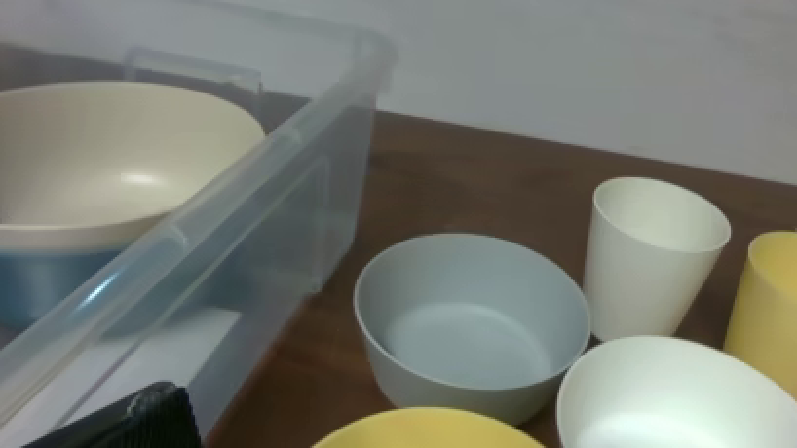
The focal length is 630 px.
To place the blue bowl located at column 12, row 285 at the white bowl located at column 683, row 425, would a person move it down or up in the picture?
Down.
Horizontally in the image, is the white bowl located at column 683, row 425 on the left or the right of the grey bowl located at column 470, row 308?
Right.
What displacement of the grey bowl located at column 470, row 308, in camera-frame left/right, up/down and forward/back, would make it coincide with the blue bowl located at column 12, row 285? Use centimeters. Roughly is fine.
Left by 19 centimetres / up by 3 centimetres / back by 11 centimetres.
